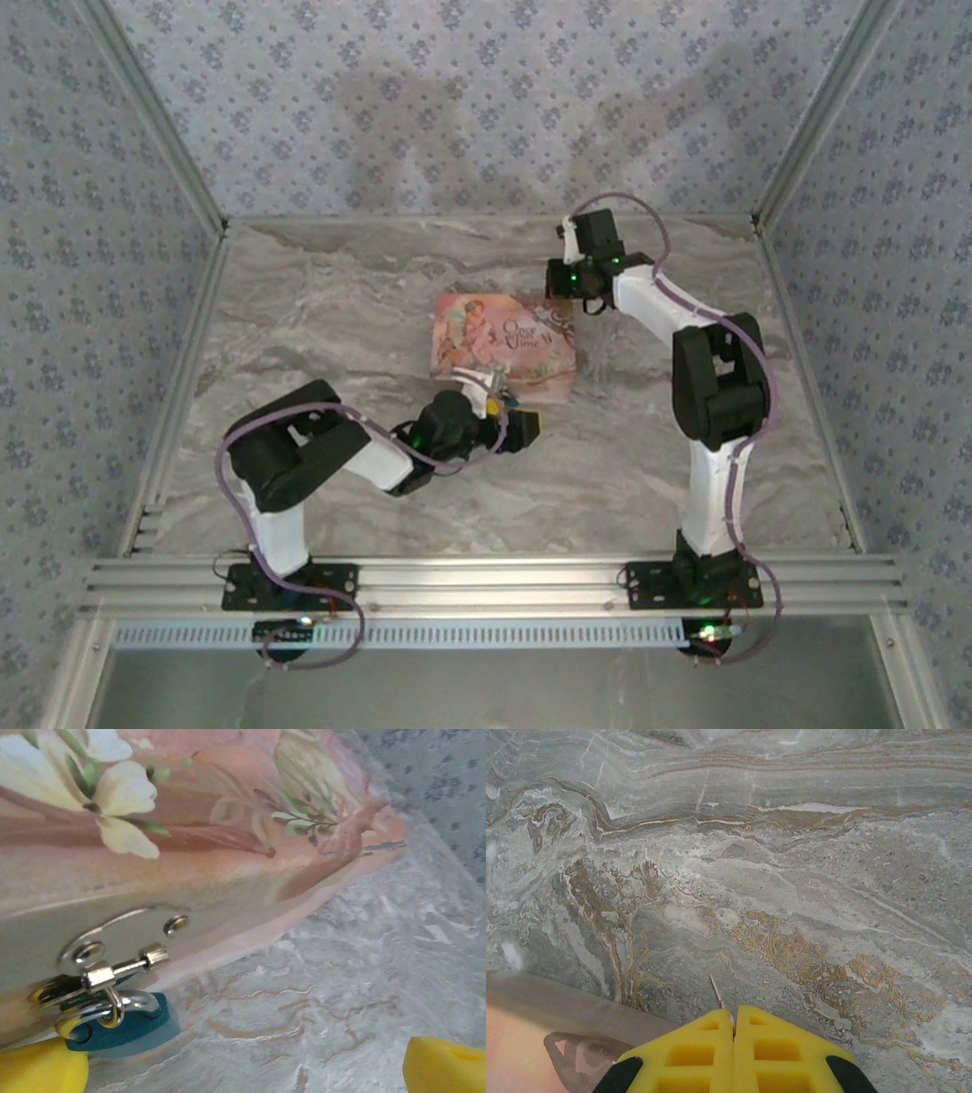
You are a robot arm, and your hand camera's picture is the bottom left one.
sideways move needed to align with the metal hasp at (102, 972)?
1.0 in to the left, roughly.
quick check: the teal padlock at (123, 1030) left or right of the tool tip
The answer is left.
